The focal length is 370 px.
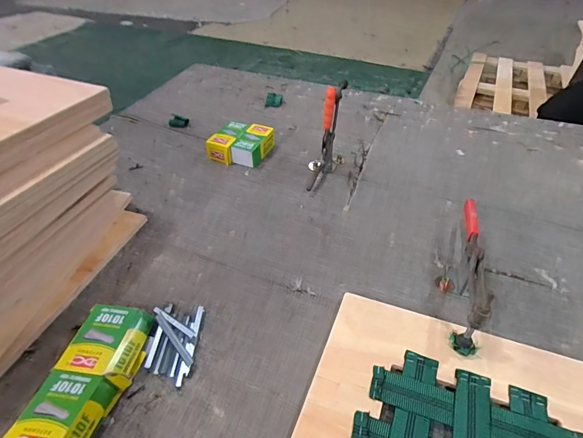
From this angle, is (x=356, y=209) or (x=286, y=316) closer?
(x=286, y=316)

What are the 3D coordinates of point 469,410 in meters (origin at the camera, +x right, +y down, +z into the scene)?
(0.240, 0.258, 0.489)

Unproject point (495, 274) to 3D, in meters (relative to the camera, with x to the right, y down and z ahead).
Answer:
(0.372, 0.102, 0.660)

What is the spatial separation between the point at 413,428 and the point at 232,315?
315mm

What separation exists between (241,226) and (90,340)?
335 millimetres

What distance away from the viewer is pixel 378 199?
2.721 feet

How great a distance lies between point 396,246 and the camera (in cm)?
72.3

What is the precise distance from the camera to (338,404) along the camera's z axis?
496mm

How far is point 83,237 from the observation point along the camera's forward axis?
68.3 cm

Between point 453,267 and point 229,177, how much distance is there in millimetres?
534

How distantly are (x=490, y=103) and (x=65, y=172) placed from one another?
228.2cm

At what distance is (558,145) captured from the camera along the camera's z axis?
98.4cm

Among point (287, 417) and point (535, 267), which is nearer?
point (287, 417)

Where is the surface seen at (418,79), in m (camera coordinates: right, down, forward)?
(0.858, -0.946, 2.468)

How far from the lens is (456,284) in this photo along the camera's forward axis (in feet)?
2.166

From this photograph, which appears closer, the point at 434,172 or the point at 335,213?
the point at 335,213

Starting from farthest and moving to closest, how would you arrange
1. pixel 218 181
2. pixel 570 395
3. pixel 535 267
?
pixel 218 181, pixel 535 267, pixel 570 395

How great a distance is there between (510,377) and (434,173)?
515mm

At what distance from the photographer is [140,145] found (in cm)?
98.4

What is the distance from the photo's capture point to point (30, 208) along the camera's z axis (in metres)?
0.541

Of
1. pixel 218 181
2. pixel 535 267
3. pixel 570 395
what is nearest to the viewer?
pixel 570 395

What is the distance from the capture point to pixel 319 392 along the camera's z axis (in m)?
0.509

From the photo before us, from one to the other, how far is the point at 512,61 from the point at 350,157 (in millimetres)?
2143
